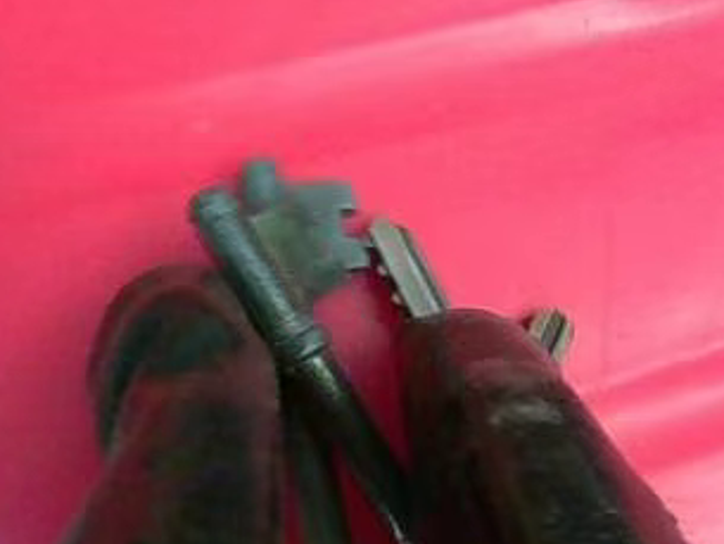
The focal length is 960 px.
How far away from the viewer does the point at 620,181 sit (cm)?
11.8 centimetres
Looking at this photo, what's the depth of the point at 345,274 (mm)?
111 millimetres
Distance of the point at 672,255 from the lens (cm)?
11.6 centimetres
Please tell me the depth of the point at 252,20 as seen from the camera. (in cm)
11.4 centimetres
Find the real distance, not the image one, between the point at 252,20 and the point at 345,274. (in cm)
3.2 centimetres
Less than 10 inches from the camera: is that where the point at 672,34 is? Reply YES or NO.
YES
